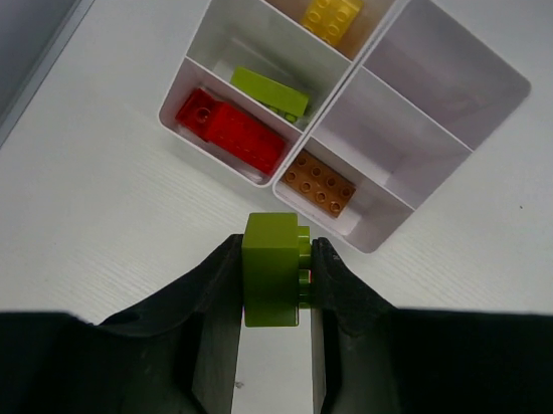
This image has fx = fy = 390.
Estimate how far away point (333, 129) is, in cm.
35.2
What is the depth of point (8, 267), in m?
0.34
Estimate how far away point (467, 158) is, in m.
0.25
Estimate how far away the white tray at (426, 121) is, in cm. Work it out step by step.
Physical size ~ 19.3 cm
Opposite edges: (207, 10), (461, 161)
Size in pixels = sqrt((461 - 207)**2 + (161 - 10)**2) = 295 px
Depth = focal length * physical size / size in pixels = 390 * 19.3 / 295 = 25.5 cm
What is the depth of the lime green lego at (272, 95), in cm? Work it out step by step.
Physical size ~ 6.3 cm
Opposite edges: (232, 75), (304, 111)
Size in pixels = sqrt((304 - 232)**2 + (111 - 75)**2) = 80 px
Depth = focal length * physical size / size in pixels = 390 * 6.3 / 80 = 30.7 cm
